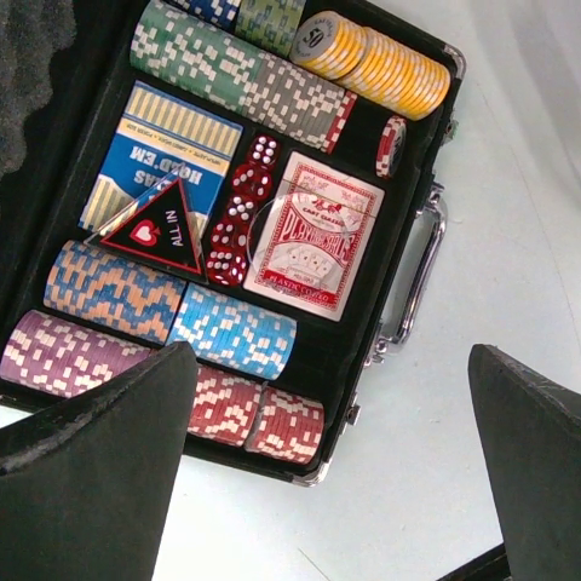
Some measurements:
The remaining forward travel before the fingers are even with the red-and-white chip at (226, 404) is fifty-seven millimetres.
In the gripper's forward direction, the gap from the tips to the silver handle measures one hundred eight millimetres.
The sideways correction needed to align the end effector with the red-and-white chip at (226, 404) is fifty-nine millimetres to the left.
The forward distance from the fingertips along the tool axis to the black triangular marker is one hundred thirty millimetres.
